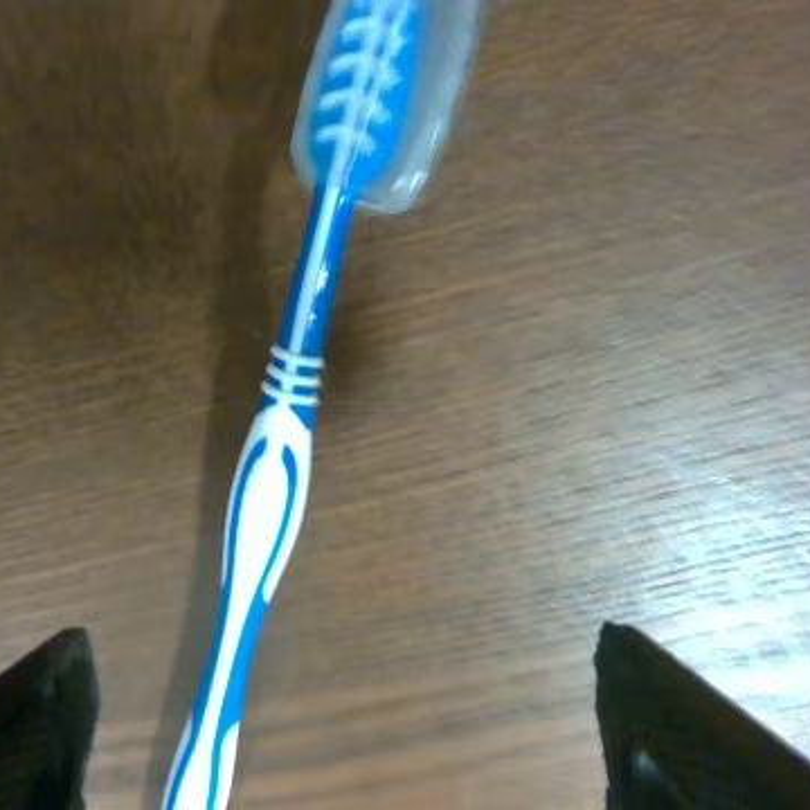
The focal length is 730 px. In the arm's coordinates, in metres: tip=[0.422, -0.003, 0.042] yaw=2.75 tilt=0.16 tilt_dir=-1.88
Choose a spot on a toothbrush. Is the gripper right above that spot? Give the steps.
Toothbrush: pixel (363, 100)
Going straight down, the gripper lands at: (333, 515)
Gap right in the picture ≈ 0.004 m
Gap up in the picture ≈ 0.074 m
Picture right, in the arm's axes = (cos(yaw), sin(yaw)) = (cos(2.75), sin(2.75)) = (-0.924, 0.382)
Picture up, in the arm's axes = (-sin(yaw), cos(yaw)) = (-0.382, -0.924)
Move = gap right × picture right + gap up × picture up = 0.004 × (-0.924, 0.382) + 0.074 × (-0.382, -0.924) = (-0.032, -0.067) m
New position = tip + move = (0.422, -0.003) + (-0.032, -0.067) = (0.390, -0.070) m
Length of the move = √((-0.032)² + (-0.067)²) = 0.074 m
Lined up (within 0.02 m)? 0.074 ≥ 0.02, so no
